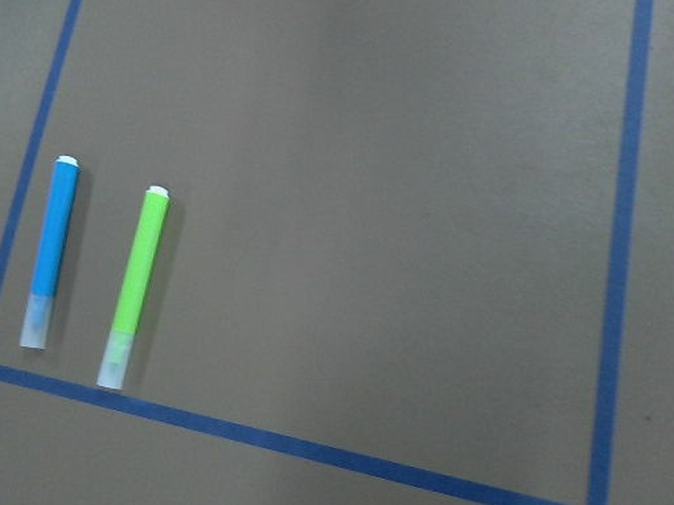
green marker visible? Return a boolean.
True
please estimate depth for the spot at pixel (x=397, y=82)
40.2 centimetres
Depth reading at the blue pen?
40.1 centimetres
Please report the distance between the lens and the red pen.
Can't see any red pen
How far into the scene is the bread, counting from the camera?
Not in frame
How far off is the spot at pixel (x=412, y=118) from whoever took this picture?
39.5 centimetres
